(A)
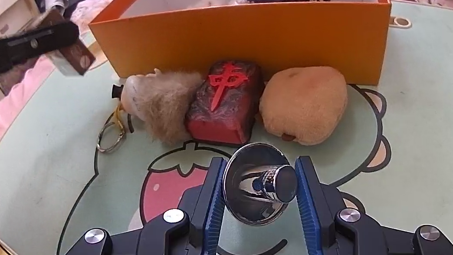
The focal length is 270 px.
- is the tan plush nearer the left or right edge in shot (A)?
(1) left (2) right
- (2)
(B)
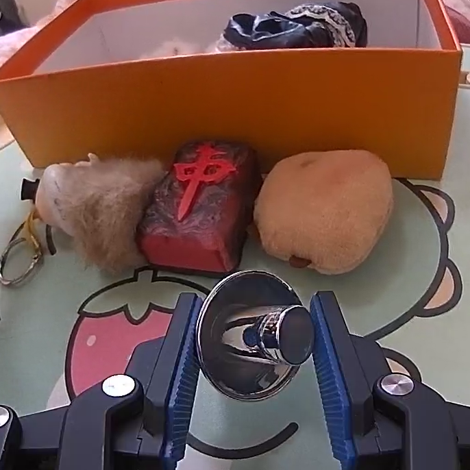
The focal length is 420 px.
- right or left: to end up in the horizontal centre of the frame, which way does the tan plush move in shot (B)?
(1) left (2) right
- (1)
